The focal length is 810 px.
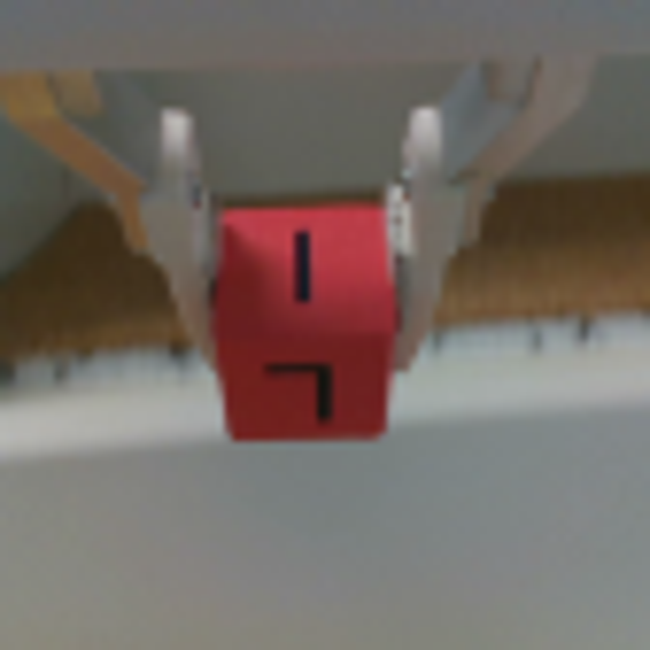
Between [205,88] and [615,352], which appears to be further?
[205,88]

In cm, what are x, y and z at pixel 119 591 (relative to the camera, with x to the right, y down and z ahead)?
(-7.1, 8.9, 27.4)

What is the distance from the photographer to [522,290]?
333 mm

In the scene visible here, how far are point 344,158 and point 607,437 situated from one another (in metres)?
0.36

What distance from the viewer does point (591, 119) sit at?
58.1 cm

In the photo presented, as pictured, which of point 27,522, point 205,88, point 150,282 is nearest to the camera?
point 27,522

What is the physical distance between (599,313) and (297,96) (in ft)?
1.09

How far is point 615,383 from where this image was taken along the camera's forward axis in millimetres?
279

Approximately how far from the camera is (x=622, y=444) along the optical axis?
27.6 cm

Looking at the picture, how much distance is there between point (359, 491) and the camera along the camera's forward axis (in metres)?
0.27

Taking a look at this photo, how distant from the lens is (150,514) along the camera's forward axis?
269mm

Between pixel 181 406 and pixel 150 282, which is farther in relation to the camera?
pixel 150 282

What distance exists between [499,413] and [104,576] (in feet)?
0.47

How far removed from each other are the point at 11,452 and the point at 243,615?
0.10 meters

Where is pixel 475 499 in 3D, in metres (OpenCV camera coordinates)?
(0.049, 0.059, 0.277)

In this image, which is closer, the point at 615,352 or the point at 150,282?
the point at 615,352

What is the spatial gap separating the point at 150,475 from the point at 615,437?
0.508ft

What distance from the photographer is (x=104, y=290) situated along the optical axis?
0.36 metres

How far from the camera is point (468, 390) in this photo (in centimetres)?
28.0

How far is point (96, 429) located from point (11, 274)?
0.524 ft

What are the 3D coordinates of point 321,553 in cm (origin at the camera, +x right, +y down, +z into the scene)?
(-0.4, 7.7, 27.7)

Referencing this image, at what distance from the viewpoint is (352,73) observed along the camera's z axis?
571 millimetres

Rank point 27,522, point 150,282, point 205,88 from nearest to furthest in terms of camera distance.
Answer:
point 27,522 < point 150,282 < point 205,88
